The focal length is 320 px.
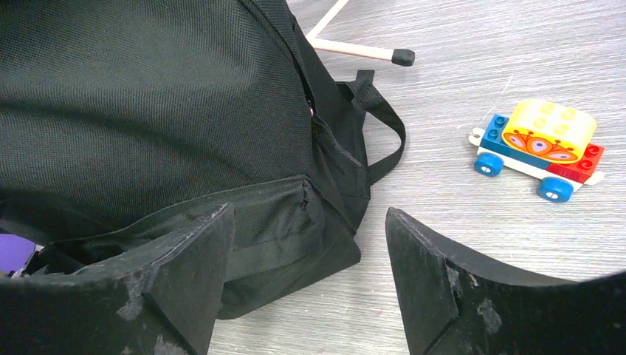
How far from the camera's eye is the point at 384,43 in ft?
1.551

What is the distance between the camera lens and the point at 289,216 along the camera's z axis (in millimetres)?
228

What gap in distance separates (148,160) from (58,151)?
0.043 meters

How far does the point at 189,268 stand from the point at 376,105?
30.2 centimetres

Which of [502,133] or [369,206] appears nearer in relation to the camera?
[502,133]

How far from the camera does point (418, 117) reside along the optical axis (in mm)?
407

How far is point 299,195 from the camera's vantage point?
0.714ft

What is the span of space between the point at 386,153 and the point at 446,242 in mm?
310

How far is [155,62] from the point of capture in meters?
0.151

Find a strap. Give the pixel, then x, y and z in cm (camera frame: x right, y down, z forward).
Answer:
(384, 140), at (8.9, -4.8, 41.0)

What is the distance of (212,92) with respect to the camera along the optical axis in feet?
0.516

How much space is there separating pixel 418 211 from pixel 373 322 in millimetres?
128

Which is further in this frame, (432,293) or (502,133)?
(502,133)

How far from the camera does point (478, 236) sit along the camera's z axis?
0.331 m

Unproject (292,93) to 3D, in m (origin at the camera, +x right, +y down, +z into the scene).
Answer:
(-0.012, -0.047, 0.178)

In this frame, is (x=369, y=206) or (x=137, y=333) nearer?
(x=137, y=333)

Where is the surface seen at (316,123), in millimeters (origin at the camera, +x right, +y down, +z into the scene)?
(1, -37, 216)

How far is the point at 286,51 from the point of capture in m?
0.164
